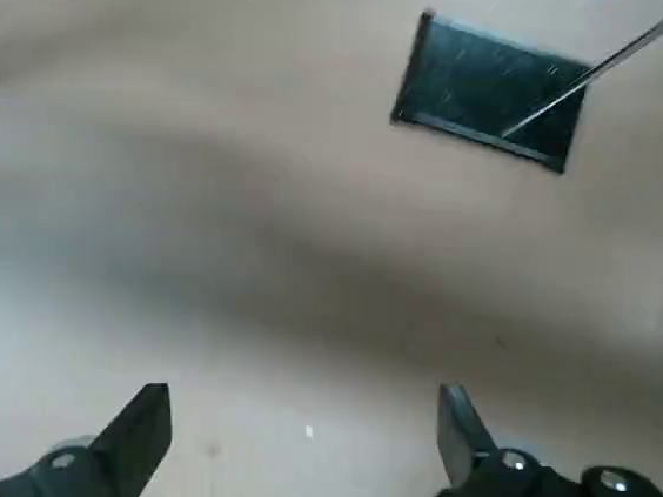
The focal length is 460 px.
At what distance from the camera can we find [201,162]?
1.667 feet

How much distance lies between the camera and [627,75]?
522 mm

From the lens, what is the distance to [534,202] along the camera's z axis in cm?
52.1

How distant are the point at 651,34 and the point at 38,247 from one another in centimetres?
64.0

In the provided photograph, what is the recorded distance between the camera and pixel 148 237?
0.507 meters

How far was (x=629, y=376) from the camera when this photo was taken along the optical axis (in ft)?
1.728

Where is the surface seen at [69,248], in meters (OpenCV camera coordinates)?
(-0.291, 0.000, 0.505)

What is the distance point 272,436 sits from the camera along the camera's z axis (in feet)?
1.686

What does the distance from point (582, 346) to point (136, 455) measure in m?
0.534

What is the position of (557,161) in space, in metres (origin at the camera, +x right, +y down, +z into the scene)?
(0.259, -0.100, 0.518)

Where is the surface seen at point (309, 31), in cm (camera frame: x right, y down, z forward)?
(-2.5, -24.6, 51.1)

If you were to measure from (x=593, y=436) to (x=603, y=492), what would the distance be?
0.534 m

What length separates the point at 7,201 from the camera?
1.645 feet

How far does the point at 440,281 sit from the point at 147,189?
344 millimetres

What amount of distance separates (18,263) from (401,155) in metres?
0.444

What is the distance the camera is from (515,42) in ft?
1.682

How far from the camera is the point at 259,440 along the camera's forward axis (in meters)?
0.514

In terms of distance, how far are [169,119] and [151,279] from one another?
180mm
